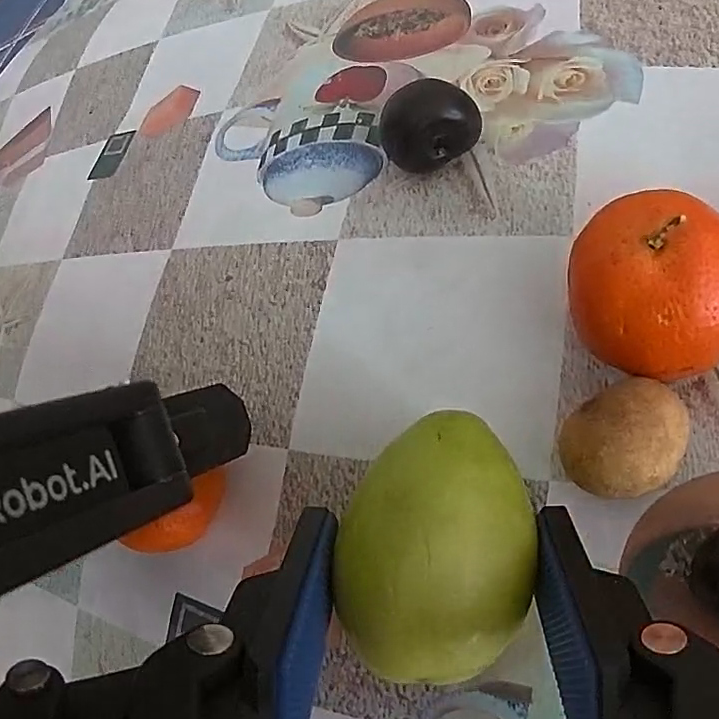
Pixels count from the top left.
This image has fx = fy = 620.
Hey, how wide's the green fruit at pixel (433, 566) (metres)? Approx. 0.036 metres
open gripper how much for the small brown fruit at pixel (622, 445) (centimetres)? Approx. 2.6 centimetres
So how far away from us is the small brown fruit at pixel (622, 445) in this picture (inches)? Approx. 4.3 inches
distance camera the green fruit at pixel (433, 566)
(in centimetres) Approx. 9.6 centimetres
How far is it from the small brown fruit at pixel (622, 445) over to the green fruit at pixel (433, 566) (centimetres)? Approx. 4.1 centimetres
